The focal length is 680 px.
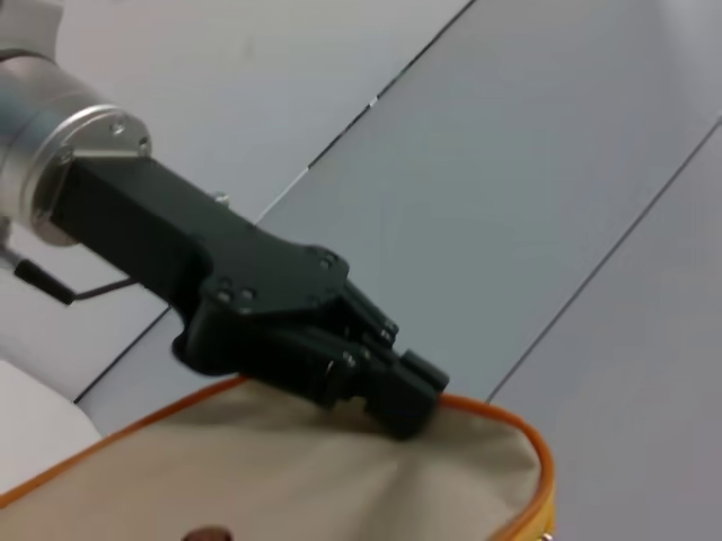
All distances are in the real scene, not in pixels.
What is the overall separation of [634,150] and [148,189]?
22.40 inches

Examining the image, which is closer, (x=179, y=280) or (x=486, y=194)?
(x=179, y=280)

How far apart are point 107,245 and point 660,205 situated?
539mm

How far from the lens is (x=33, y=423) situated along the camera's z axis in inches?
24.02

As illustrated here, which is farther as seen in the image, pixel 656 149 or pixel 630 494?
pixel 656 149

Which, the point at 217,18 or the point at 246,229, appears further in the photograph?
the point at 217,18

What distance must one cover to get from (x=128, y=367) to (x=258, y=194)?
255 mm

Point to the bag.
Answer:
(283,475)

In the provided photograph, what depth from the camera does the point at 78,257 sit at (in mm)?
730

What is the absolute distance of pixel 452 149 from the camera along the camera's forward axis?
2.583 ft

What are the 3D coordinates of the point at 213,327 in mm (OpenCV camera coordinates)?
(-45, 16, 200)

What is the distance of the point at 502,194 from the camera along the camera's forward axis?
71.5 cm

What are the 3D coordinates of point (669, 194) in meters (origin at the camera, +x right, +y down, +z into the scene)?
(0.278, -0.072, 0.636)

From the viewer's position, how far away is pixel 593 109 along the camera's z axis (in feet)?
2.41

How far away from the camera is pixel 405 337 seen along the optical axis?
25.70 inches

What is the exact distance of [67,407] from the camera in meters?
0.74

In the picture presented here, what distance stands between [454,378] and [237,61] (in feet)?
1.39

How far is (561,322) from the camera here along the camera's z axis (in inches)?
23.62
